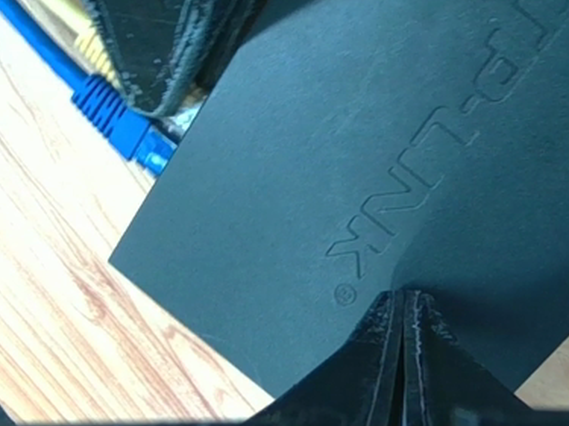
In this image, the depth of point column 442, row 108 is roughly 0.14 m.
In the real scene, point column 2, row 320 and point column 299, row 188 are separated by 0.13 m, point to point.
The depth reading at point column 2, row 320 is 0.23 m.
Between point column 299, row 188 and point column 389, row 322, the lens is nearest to point column 389, row 322.
